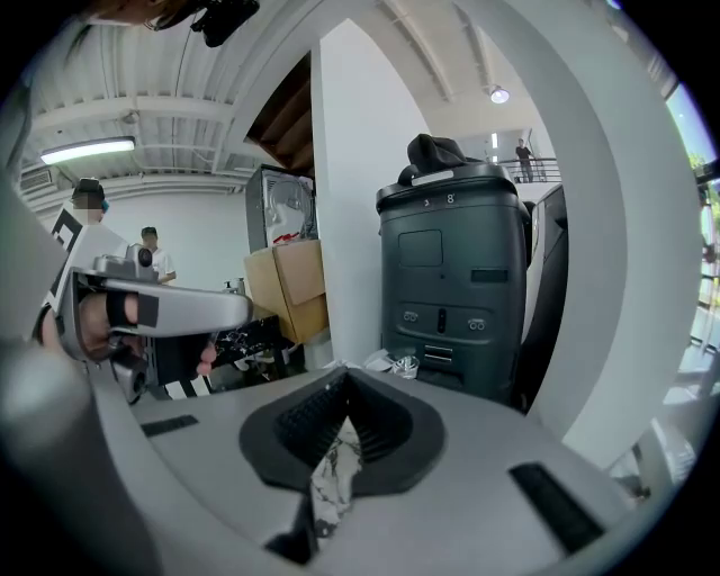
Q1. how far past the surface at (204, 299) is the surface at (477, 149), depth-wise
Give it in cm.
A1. approx. 312.8 cm

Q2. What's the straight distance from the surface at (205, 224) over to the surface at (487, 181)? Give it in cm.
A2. approx. 341.6 cm

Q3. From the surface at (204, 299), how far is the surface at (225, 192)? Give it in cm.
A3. approx. 350.2 cm

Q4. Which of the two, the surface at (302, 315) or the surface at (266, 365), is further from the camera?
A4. the surface at (266, 365)

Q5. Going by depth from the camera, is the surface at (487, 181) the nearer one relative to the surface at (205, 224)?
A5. yes

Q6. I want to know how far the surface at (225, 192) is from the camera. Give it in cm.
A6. approx. 235.2 cm

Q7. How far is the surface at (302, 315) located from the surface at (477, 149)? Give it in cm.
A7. approx. 583.3 cm

